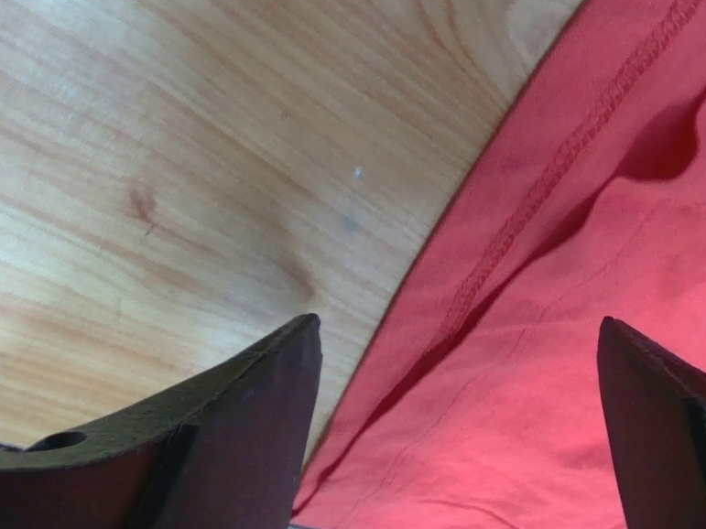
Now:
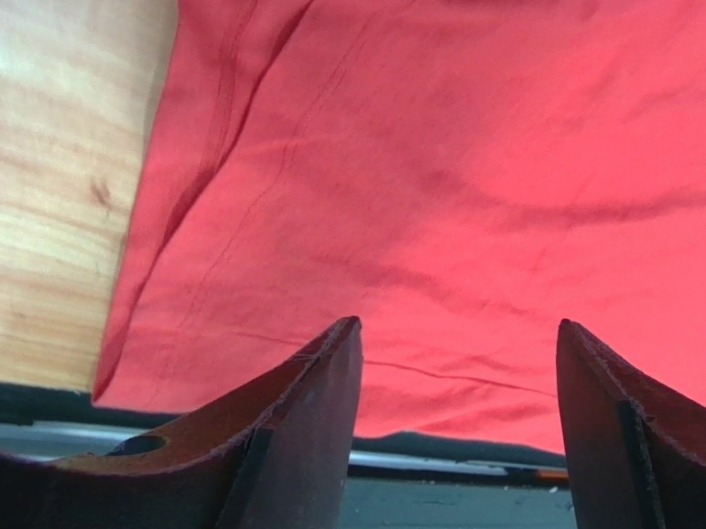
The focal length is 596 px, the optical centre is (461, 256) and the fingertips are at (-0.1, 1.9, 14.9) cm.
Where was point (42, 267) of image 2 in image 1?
[41, 294]
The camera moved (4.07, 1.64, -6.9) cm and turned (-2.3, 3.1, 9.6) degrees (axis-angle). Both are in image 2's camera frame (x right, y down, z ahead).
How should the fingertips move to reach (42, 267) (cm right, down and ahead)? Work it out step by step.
In image 1: (41, 294)
Lens distortion: small
With the camera's turn undone = (41, 294) rotated by (2.3, -3.1, -9.6) degrees = (4, 346)
Shift in y = 346 - 267 = 79 px
Pixels from centre = 346 - 256 = 90 px
Depth = (focal length · move down - pixels from centre · move ahead) / shift = (596 · 1.64 - 90 · (-6.9)) / 79 = (977.44 - (-621)) / 79 = 1598.44 / 79 = 20.2 cm
Right of the camera = (x - centre x) · depth / focal length = (42 - 461) · 20.2 / 596 = -14.2 cm
Down from the camera = (y - centre y) · depth / focal length = (267 - 256) · 20.2 / 596 = 0.4 cm
From the fingertips = (right, down, depth) - fingertips = (-14.2, 0.4, 20.2) - (-0.1, 1.9, 14.9) = (-14.1, -1.5, 5.3) cm
Between the fingers? no
